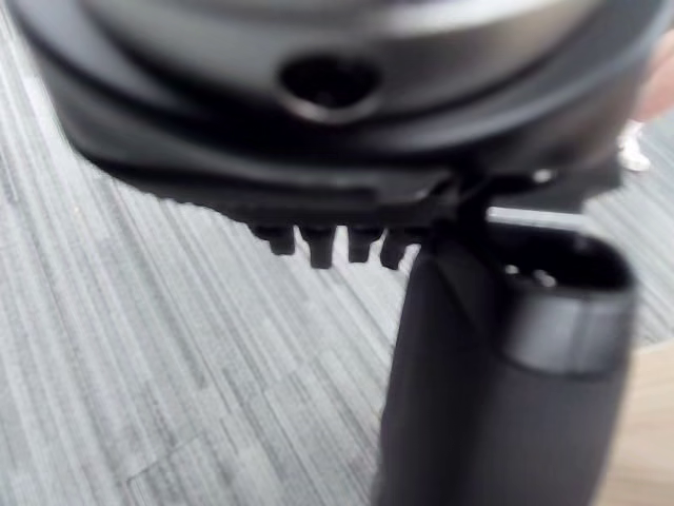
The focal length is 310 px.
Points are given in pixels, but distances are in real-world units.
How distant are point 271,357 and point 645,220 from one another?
132.8 cm

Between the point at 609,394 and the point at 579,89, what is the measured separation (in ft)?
0.129

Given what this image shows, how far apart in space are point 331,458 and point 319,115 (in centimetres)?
50.1

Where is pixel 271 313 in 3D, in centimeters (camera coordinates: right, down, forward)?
(-13.3, 6.8, 52.4)

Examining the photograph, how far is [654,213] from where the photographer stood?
113.3 centimetres

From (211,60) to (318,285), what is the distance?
1.788ft

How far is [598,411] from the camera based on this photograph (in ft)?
0.136

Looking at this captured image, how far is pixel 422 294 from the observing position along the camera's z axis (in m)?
0.054

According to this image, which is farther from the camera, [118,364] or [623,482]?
[118,364]

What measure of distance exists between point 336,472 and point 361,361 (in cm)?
16.4

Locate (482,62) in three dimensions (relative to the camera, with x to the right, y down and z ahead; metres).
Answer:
(0.016, -0.026, 0.039)

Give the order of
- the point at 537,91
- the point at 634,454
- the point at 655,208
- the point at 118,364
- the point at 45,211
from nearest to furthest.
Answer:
the point at 537,91
the point at 634,454
the point at 118,364
the point at 45,211
the point at 655,208

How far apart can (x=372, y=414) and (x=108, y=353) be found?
388mm

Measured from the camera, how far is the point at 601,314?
39 millimetres

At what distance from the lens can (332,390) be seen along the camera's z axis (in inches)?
19.55

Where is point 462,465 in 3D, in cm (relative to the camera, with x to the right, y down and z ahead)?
(1.7, 2.9, 4.8)

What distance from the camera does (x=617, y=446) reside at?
0.886 ft

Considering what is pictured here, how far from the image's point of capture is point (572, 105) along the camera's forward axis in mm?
40

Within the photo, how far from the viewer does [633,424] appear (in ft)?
0.839

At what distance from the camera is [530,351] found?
0.132 ft

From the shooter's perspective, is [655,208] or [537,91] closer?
[537,91]

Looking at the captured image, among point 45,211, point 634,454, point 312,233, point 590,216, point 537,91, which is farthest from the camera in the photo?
point 590,216

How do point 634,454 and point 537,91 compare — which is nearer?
point 537,91
